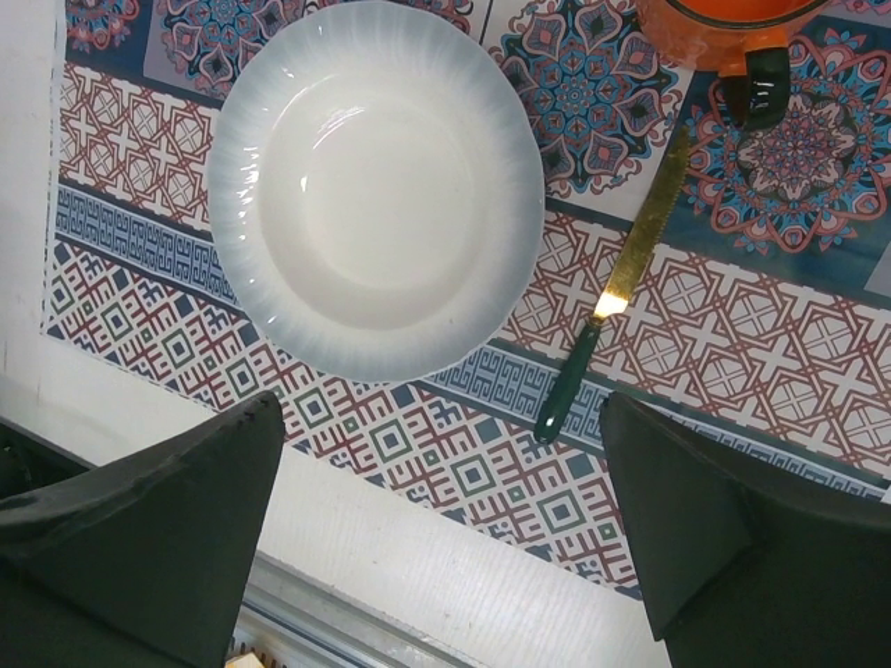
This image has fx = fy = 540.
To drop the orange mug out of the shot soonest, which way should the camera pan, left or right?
left
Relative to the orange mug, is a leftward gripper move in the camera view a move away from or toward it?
away from
